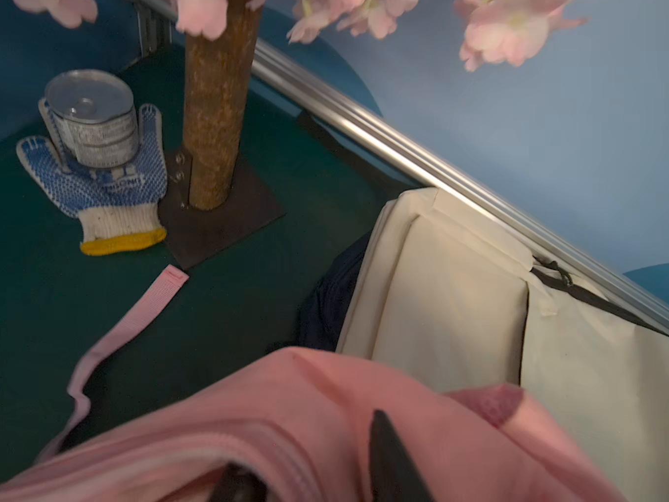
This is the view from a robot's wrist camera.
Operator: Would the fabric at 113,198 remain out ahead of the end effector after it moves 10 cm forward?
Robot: Yes.
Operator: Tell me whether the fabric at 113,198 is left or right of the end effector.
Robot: Left.
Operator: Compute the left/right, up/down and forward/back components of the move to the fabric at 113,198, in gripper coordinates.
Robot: Left by 20.1 cm, down by 4.2 cm, forward by 23.7 cm.
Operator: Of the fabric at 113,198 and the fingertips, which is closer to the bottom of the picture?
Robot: The fingertips.
